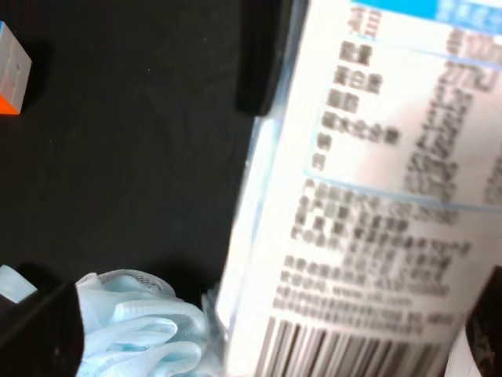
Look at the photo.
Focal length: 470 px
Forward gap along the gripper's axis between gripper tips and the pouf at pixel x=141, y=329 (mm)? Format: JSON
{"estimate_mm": 115}
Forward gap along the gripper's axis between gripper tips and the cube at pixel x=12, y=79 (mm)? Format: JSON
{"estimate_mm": 304}
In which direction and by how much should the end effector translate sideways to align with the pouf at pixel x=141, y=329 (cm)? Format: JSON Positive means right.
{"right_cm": -6.7}
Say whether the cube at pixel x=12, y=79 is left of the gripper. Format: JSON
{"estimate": true}
